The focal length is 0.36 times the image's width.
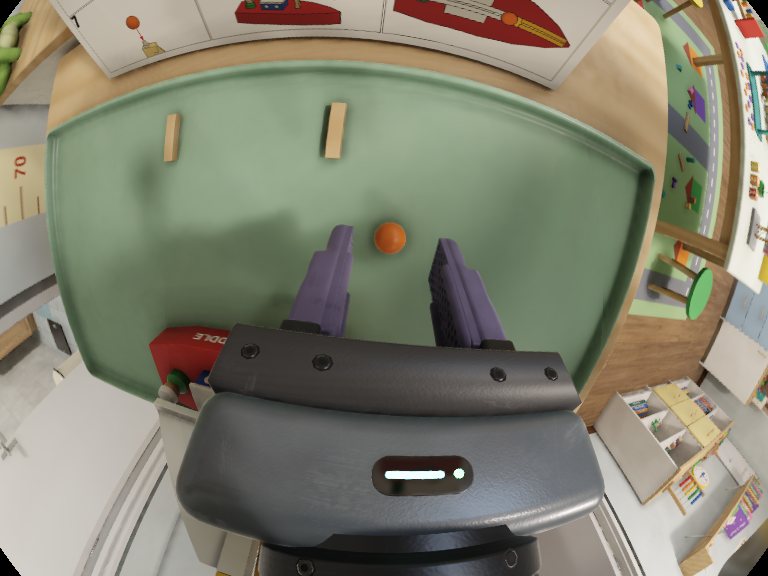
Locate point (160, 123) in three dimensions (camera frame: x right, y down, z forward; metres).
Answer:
(-0.189, -0.139, 0.153)

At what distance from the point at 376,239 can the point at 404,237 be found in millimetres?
19

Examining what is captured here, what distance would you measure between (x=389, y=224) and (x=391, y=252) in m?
0.019

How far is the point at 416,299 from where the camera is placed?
0.220 meters

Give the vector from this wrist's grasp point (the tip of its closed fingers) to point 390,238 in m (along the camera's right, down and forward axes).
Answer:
(-0.001, -0.014, 0.029)

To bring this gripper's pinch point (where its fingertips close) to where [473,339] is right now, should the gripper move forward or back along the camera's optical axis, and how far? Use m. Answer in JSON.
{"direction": "back", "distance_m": 0.065}

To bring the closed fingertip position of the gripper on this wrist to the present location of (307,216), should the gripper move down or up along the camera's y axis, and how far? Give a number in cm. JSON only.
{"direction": "up", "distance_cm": 3.3}

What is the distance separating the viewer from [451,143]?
0.176 m

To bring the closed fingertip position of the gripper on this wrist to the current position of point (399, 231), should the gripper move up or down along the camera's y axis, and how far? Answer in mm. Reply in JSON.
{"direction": "up", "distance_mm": 19}

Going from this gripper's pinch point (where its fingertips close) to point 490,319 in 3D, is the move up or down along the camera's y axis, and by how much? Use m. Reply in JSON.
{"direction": "down", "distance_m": 0.030}

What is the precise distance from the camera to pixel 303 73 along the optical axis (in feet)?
0.488

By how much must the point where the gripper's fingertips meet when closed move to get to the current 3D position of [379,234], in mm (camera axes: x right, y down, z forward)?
(-8, -17, 32)

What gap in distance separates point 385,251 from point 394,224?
19mm

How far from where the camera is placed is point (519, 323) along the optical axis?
0.764 ft

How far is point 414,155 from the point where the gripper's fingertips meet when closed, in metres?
0.080

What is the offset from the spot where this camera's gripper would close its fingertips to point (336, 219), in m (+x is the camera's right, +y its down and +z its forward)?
(-0.039, -0.030, 0.042)

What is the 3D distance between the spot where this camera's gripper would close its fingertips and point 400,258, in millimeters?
56

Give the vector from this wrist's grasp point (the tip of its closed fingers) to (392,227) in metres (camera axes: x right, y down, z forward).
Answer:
(0.001, -0.021, 0.031)

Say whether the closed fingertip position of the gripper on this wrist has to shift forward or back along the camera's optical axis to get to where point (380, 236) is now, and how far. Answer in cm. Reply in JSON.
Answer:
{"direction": "forward", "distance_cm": 3.1}

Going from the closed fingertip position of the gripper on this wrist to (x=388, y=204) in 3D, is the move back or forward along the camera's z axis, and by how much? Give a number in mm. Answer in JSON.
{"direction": "forward", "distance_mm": 39}
